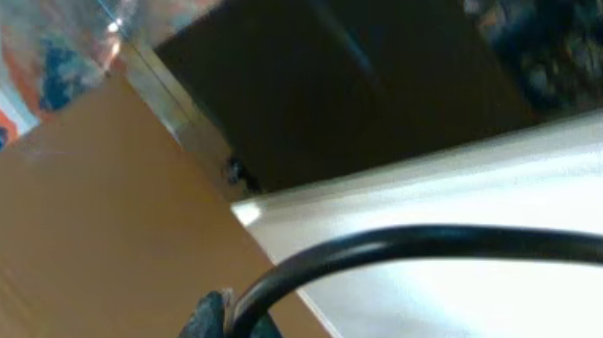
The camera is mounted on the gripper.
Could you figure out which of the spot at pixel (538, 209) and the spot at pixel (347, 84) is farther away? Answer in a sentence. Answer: The spot at pixel (347, 84) lies farther out.
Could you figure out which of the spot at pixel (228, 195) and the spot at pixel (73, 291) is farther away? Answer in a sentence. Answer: The spot at pixel (228, 195) lies farther out.
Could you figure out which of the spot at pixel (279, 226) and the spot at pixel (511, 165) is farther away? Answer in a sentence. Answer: The spot at pixel (279, 226) lies farther out.
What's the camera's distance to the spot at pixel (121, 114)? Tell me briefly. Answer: 955mm.
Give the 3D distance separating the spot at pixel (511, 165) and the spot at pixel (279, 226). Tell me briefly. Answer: Around 495mm.
